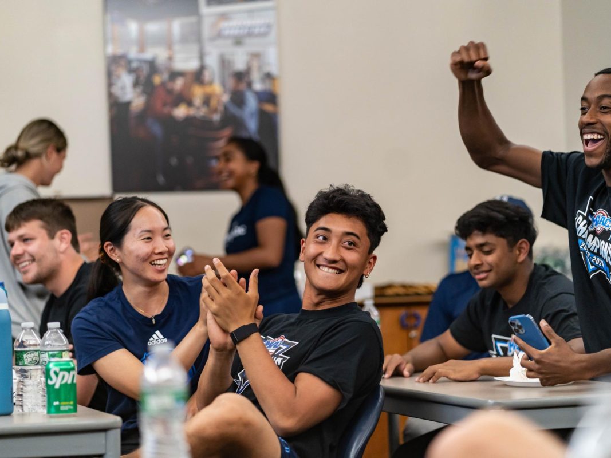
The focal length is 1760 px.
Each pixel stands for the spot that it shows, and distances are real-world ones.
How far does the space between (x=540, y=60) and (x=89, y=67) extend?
10.3 ft

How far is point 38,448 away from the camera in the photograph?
3537mm

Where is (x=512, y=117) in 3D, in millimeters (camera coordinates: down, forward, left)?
(-730, 11494, -1348)

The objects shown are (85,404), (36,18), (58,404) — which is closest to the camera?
(58,404)

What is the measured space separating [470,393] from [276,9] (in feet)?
21.2

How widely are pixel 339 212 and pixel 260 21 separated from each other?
5898 mm

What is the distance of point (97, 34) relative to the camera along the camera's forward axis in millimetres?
10187

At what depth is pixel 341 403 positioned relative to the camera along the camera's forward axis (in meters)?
4.23

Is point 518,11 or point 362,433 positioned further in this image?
point 518,11

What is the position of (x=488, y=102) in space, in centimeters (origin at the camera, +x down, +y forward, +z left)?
(-83, 1153, -120)

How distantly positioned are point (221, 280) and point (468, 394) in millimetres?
685

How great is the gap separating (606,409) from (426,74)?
32.1 feet

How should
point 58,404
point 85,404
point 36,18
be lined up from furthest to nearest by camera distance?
point 36,18
point 85,404
point 58,404

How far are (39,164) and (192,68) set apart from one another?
8.27 ft

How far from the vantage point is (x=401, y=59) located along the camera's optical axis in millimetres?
11145

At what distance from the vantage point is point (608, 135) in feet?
15.9

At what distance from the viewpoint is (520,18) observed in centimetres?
1151

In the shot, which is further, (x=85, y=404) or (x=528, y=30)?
(x=528, y=30)

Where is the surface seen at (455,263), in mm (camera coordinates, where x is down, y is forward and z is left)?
(207, 10718, -912)

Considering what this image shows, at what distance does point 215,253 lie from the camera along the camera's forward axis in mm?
10340

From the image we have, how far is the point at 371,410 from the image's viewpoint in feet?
14.3

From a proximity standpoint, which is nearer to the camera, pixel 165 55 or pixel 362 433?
pixel 362 433

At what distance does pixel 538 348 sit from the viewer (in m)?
4.99
